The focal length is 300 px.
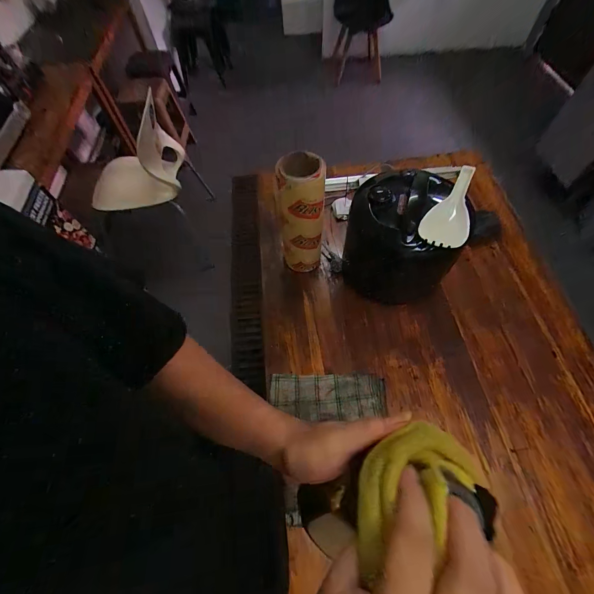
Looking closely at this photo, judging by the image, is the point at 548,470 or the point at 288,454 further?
the point at 548,470

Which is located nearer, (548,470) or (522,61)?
(548,470)

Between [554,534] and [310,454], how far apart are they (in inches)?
27.09

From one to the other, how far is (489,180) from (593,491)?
32.83 inches

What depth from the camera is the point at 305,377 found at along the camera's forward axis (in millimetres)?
699

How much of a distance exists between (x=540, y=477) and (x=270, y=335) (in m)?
0.652

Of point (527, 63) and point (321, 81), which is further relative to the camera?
point (527, 63)

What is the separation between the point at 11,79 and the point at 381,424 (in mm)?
1841

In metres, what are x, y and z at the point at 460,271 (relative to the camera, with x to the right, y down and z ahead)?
(0.489, -0.077, 0.888)

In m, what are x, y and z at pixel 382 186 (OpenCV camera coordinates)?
(0.189, -0.244, 0.656)

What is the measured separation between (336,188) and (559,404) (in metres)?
0.854

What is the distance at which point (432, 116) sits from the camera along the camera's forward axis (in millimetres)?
1153

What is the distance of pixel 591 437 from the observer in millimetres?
637

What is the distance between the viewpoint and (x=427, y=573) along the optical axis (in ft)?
0.470

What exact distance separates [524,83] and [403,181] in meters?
0.870

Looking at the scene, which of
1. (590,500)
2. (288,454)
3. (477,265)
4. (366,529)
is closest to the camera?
(366,529)

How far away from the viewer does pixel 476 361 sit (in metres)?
0.742

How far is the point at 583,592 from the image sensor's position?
52.1 cm

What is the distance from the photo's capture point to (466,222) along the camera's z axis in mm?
578

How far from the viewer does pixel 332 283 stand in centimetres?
82.7

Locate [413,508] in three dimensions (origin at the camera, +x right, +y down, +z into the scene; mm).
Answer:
(64, 117, 165)

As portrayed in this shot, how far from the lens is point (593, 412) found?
0.661 m

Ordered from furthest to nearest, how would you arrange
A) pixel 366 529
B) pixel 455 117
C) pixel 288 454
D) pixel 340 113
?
pixel 455 117, pixel 340 113, pixel 288 454, pixel 366 529
